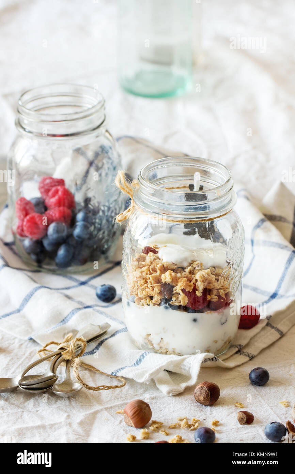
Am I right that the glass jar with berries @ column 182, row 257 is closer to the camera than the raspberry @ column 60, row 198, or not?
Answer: yep
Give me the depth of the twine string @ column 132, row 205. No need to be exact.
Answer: roughly 52 cm
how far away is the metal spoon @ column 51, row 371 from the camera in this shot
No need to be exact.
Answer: roughly 49 cm
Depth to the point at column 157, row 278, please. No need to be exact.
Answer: roughly 49 cm
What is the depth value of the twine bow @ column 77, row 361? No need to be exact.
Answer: roughly 50 cm
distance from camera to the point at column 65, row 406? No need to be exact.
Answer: roughly 48 cm
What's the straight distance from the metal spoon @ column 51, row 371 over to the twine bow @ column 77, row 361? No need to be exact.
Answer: roughly 2 cm
